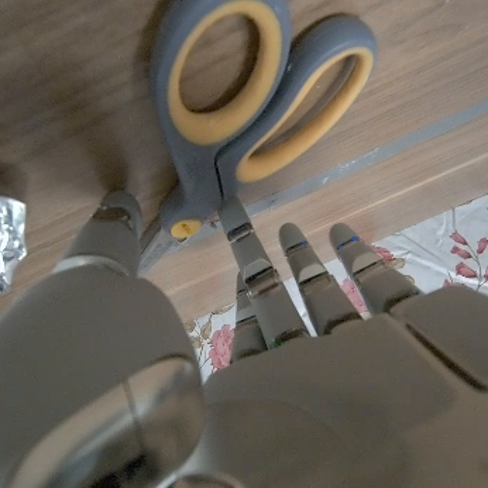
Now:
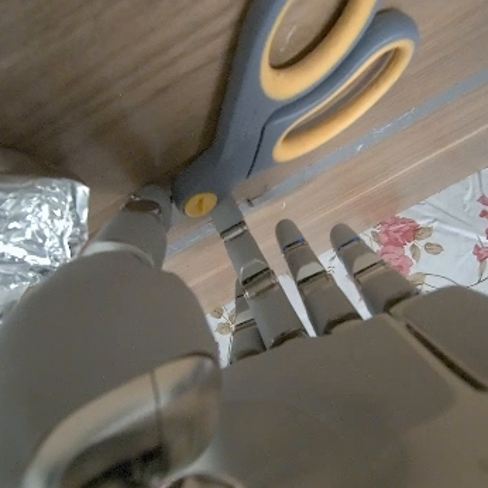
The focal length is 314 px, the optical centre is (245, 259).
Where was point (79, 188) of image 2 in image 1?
[14, 203]
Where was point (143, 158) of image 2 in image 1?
[92, 176]
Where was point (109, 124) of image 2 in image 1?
[51, 143]
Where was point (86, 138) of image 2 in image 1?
[27, 154]
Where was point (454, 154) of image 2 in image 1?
[426, 191]
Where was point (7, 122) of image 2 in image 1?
out of view
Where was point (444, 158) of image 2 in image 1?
[416, 194]
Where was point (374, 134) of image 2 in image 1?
[340, 169]
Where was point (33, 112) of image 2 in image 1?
out of view
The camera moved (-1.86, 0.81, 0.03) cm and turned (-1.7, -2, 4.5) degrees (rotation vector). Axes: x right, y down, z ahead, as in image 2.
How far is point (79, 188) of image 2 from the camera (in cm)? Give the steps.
Match in image 1: (14, 203)
Lens distortion: small, but non-square pixels can throw off triangulation
Depth ≈ 10.8 cm
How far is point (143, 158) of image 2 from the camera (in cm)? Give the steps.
Match in image 1: (92, 176)
Lens distortion: small, but non-square pixels can throw off triangulation
Depth ≈ 12.9 cm
